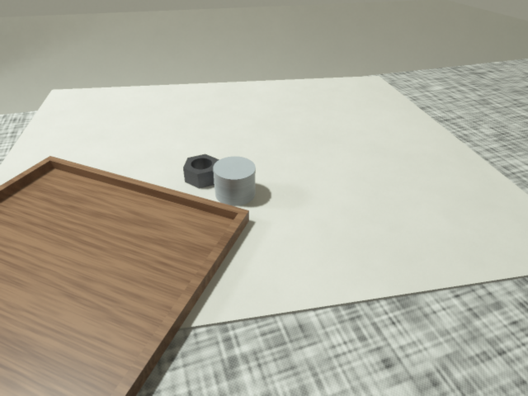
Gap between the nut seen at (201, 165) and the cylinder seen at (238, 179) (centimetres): 0.4
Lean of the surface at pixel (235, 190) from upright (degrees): 0
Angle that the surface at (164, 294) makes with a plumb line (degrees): 90
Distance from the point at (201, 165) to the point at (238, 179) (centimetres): 6.9
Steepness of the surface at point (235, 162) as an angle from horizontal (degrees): 0
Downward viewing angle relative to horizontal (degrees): 38
